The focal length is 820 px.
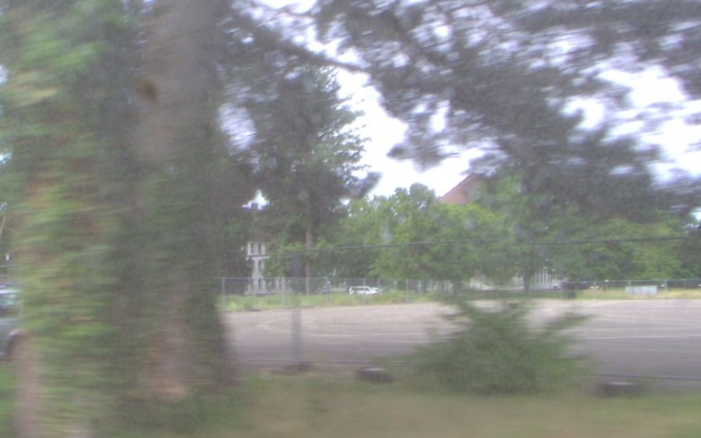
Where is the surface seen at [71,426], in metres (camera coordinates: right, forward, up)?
(-1.64, 4.55, -1.17)

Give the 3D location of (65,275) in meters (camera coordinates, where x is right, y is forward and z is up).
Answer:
(-1.67, 4.60, -0.31)

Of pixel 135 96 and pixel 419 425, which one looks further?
pixel 419 425

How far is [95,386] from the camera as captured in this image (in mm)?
4650

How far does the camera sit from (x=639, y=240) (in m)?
10.0

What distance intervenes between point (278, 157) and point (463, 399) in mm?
5978

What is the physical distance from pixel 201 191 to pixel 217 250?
21.8 inches

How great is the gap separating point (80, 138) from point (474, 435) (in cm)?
344

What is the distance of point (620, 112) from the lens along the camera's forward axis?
9.67 m

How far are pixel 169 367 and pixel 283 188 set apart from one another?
7.49 m

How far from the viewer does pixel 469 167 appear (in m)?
13.4

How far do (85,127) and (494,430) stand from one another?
3893 millimetres

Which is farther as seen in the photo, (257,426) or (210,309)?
(210,309)

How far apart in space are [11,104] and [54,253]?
2.77 feet

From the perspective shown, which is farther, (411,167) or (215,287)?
(411,167)

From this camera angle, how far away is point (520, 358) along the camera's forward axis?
31.9 feet

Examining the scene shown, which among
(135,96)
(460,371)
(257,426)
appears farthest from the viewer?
(460,371)

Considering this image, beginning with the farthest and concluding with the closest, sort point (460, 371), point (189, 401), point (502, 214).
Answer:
point (502, 214) > point (460, 371) > point (189, 401)

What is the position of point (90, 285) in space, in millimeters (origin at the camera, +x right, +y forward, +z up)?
(-1525, 4625, -372)

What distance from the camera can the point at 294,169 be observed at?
546 inches

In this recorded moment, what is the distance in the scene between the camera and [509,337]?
1024cm

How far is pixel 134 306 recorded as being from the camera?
4.92 meters

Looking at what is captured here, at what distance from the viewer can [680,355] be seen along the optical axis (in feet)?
55.3
